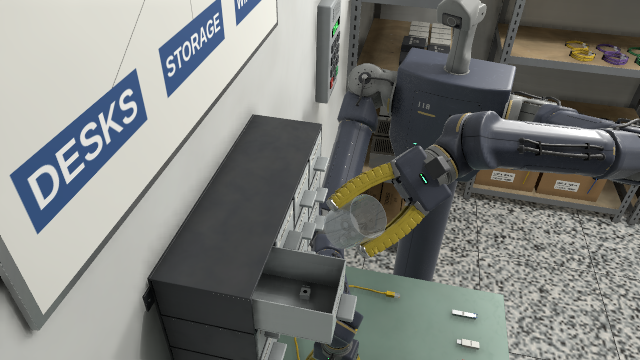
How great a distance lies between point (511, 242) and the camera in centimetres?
273.8

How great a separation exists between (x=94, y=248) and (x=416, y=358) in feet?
3.140

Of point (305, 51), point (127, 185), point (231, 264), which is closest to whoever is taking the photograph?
point (127, 185)

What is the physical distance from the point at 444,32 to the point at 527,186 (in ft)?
3.475

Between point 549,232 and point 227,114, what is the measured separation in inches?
99.55

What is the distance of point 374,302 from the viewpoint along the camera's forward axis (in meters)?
1.353

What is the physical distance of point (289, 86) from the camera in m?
1.165

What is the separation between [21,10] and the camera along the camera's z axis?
34.4cm

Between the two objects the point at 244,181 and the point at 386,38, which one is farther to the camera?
the point at 386,38

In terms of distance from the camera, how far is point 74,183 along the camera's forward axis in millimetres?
430

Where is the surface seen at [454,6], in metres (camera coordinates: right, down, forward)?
(0.314, -0.405, 1.140)

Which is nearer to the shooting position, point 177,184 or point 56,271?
point 56,271

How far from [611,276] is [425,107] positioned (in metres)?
1.883

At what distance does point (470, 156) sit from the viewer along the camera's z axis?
0.719m

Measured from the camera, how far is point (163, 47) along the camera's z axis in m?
0.544

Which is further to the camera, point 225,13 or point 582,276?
point 582,276

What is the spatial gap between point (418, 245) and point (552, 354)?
1037 mm

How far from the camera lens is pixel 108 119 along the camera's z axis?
18.27 inches

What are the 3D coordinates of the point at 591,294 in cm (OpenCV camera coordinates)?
(137.0, 57.8, 246.5)

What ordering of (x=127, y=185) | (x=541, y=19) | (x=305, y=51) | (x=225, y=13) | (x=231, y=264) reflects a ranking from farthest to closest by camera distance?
(x=541, y=19) → (x=305, y=51) → (x=225, y=13) → (x=231, y=264) → (x=127, y=185)

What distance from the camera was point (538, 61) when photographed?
7.928 ft

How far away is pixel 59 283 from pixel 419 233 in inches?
52.86

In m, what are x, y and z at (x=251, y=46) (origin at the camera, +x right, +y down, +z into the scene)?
(-0.116, -0.227, 0.830)
